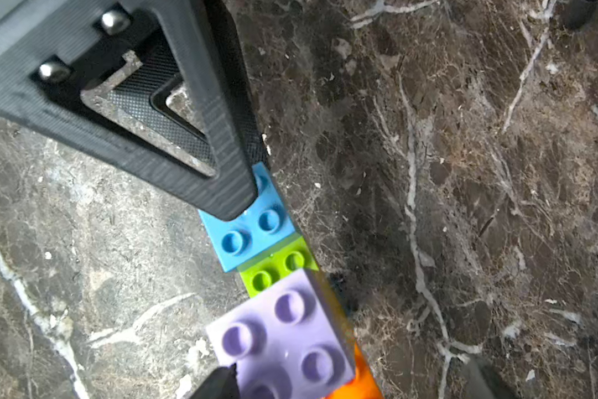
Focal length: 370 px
1. Is 3.4 centimetres more than the distance from the fingertips to the lilac brick at [282, 340]?
Yes
2. What move in the gripper's own frame would carry the fingertips to the blue brick at [242, 237]? (Unit: cm)
4.0 centimetres to the left, 0.4 centimetres up, 5.3 centimetres forward
